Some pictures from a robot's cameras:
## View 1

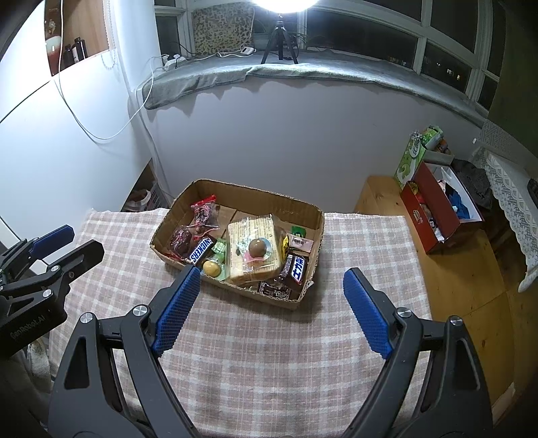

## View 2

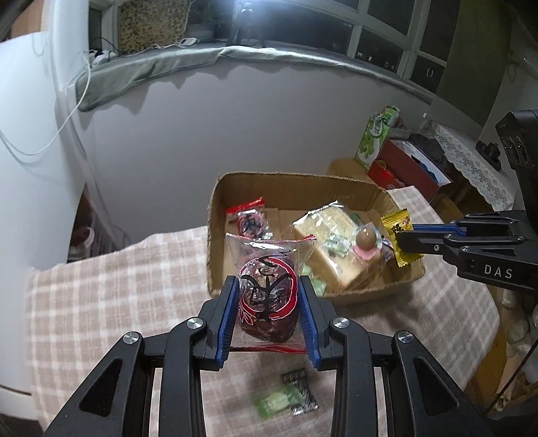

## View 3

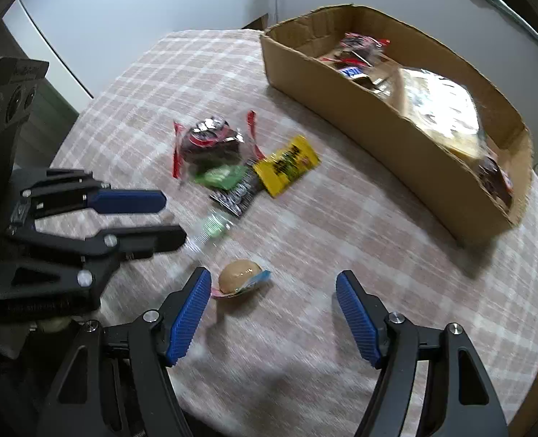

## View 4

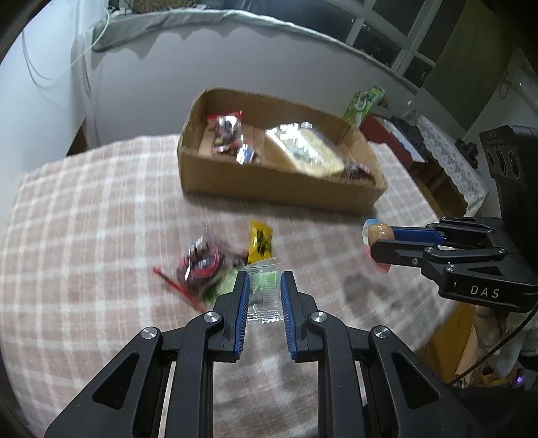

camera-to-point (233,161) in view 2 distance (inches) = 28.1
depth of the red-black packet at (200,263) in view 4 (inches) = 6.3
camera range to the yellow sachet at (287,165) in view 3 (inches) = 6.3
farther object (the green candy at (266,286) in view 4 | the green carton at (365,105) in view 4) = green carton
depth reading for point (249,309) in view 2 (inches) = 4.3
